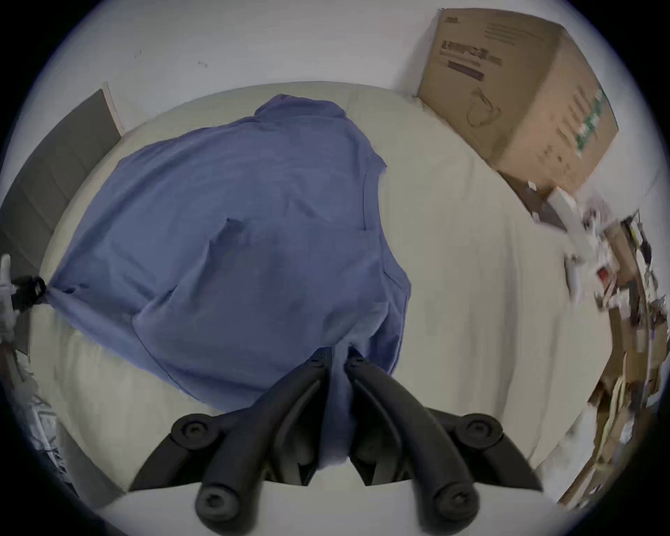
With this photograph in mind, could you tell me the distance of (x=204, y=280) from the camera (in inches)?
5.98

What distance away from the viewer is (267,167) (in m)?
0.227

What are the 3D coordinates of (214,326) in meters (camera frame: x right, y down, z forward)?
(-0.098, 0.047, 0.137)

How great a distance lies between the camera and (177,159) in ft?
0.700

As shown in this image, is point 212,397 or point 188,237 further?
point 188,237

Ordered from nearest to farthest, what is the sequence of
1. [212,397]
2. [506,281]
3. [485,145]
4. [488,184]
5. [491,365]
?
[212,397] → [491,365] → [506,281] → [488,184] → [485,145]

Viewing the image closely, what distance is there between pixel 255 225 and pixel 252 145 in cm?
16.8

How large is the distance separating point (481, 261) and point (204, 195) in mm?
340

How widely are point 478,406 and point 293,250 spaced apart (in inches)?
8.92

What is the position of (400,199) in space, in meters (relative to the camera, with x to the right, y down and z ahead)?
(0.080, -0.085, 0.226)

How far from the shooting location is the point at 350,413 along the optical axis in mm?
80

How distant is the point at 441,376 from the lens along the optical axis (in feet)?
0.443

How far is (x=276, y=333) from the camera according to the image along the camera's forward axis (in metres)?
0.143

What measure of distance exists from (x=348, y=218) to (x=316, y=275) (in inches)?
2.86

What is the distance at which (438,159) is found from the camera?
11.59 inches

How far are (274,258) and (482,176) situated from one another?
0.415m

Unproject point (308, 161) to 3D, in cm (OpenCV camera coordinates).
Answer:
(-3.6, -14.4, 24.1)

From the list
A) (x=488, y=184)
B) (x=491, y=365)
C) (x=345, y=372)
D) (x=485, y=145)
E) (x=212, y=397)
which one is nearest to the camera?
(x=345, y=372)

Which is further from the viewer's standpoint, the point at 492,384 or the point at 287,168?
the point at 287,168

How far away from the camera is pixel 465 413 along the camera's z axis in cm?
11.8

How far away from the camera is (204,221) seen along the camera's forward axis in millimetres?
177

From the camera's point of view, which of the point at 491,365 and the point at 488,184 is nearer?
the point at 491,365

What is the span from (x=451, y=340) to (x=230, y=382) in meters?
0.186
